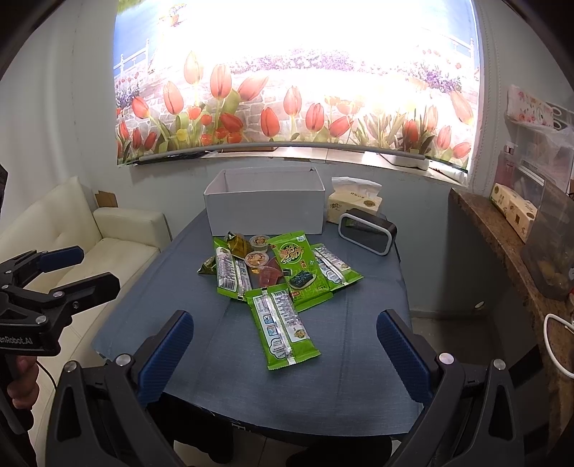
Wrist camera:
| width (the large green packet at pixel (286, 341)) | 7 centimetres |
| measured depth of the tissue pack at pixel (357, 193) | 55 centimetres |
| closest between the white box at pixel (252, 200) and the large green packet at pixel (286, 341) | the large green packet |
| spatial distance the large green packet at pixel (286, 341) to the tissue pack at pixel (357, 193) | 42 centimetres |
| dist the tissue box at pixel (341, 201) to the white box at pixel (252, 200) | 23 centimetres |
